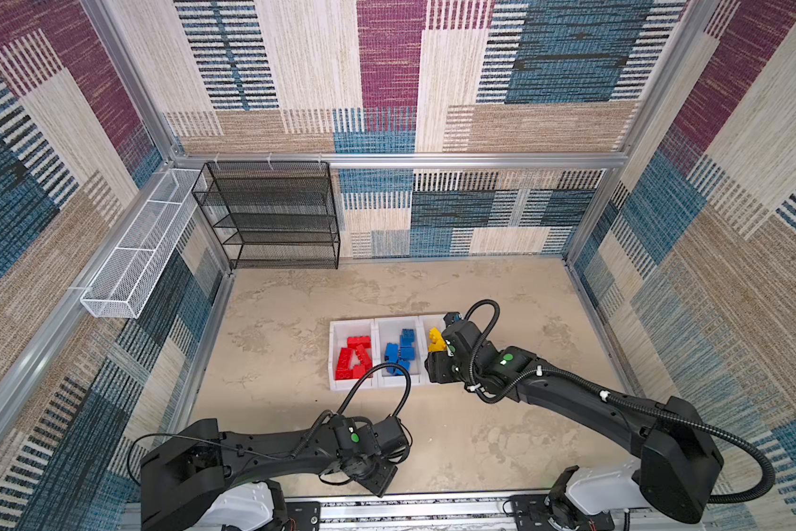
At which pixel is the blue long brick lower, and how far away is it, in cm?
(407, 352), 99.5 cm
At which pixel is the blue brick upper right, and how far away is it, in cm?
(391, 356), 95.0 cm
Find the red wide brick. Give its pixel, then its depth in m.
(353, 342), 0.994 m
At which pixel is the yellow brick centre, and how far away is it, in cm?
(436, 340), 98.3 cm
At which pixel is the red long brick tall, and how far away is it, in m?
(343, 371), 0.942 m
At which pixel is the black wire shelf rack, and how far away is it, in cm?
(265, 215), 111.8 cm
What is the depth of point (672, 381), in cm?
83.8
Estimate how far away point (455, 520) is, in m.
0.766
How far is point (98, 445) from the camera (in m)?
0.710
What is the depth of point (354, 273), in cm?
119.9
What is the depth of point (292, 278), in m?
1.186
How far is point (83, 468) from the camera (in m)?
0.671
